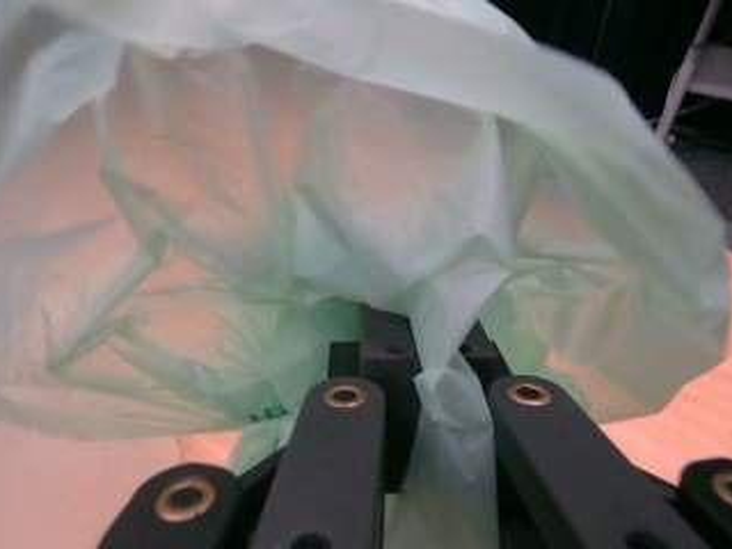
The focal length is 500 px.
The camera is separated from the spot at pixel 602,37 by 1857 mm.
Between the spot at pixel 707,161 and the spot at pixel 353,424, the lens is nearest to the spot at pixel 353,424.
The spot at pixel 353,424 and the spot at pixel 337,508 sit about 14 mm from each other.
Measured from the camera, the closer of the spot at pixel 337,508 and the spot at pixel 691,136 is the spot at pixel 337,508.
The distance from the camera to the spot at pixel 513,454 is 63 mm.
From the viewpoint of this photo, the spot at pixel 309,417 is 66 mm away.
